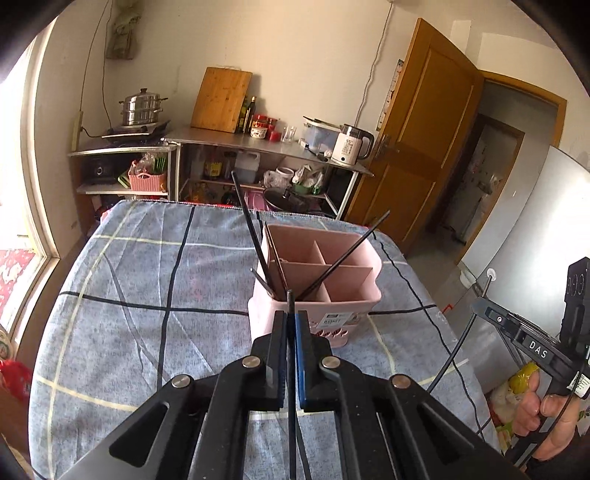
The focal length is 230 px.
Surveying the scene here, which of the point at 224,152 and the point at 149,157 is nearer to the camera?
the point at 149,157

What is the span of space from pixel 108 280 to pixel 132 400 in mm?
205

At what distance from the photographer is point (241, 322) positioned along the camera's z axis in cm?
31.3

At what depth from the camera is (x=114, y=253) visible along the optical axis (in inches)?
12.90

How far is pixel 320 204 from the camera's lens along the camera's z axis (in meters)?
1.634

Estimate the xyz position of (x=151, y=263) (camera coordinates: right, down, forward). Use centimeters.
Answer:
(-24.6, 0.9, 34.2)

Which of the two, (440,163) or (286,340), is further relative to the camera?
(440,163)

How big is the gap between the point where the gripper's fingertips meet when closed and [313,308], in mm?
115

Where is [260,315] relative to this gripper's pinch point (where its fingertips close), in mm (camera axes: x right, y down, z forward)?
(-38, 35, 139)

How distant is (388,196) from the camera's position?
150.1 cm

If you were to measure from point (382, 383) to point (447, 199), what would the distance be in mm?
3537

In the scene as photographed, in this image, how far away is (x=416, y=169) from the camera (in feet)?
4.519

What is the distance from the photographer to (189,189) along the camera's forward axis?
4.461ft

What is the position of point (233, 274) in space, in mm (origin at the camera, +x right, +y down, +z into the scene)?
(-100, 26, 377)

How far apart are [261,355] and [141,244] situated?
401 mm

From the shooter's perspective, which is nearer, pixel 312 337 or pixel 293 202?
pixel 312 337

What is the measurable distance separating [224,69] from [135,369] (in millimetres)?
1582

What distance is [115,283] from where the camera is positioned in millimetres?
284

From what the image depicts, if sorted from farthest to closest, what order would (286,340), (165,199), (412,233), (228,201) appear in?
(412,233) > (228,201) > (165,199) > (286,340)

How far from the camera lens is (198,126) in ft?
3.948

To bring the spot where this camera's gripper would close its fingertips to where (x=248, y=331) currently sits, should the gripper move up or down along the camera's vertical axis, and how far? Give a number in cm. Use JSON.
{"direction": "down", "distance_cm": 6.9}

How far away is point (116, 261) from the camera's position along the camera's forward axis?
0.315m

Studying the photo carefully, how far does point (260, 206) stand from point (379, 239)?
3.031 feet

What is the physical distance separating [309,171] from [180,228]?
1248mm

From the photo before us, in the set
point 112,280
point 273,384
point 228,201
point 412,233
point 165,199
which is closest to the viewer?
point 273,384

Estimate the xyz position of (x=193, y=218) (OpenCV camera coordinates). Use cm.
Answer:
(-22.1, -9.0, 46.9)

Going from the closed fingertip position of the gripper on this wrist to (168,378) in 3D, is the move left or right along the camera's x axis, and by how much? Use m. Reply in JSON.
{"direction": "left", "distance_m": 0.149}
